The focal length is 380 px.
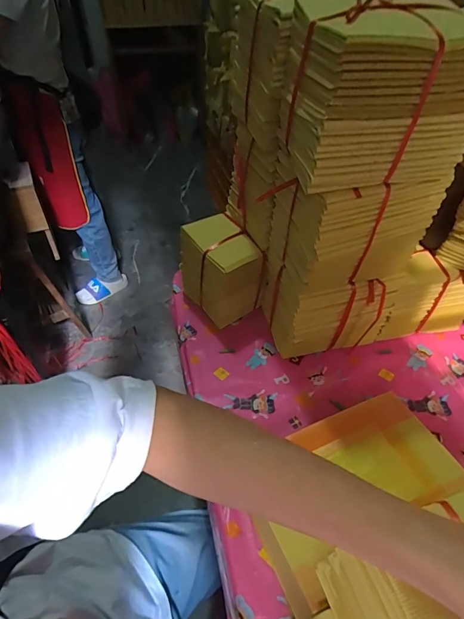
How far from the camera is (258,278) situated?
612 millimetres

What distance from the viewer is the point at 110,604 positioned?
0.483 m

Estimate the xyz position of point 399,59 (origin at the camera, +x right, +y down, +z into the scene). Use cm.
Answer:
(13.6, -20.2, 30.9)

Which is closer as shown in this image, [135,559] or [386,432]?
[386,432]

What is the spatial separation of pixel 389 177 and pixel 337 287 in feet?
0.518

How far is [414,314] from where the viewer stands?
0.606m

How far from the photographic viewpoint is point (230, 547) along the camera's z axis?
435 mm

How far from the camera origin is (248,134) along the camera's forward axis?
1.679 ft

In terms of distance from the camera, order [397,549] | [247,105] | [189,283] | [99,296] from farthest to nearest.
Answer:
[99,296], [189,283], [247,105], [397,549]

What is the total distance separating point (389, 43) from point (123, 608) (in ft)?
2.223

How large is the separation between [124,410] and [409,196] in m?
0.371

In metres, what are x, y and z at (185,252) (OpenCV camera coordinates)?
(-0.078, -0.096, 0.647)

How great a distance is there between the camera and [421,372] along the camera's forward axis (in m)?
0.604

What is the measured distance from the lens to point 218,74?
5.800ft

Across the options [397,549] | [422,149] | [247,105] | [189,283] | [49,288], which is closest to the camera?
[397,549]

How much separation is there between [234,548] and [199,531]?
0.216 metres

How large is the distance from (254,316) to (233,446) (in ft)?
1.433

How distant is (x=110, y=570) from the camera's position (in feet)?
1.704

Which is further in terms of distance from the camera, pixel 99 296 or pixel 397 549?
pixel 99 296

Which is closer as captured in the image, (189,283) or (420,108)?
(420,108)

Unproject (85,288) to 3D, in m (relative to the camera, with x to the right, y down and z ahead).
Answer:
(-0.655, -0.092, 1.709)

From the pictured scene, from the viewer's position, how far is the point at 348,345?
2.055 feet

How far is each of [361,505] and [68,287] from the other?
171.5 centimetres
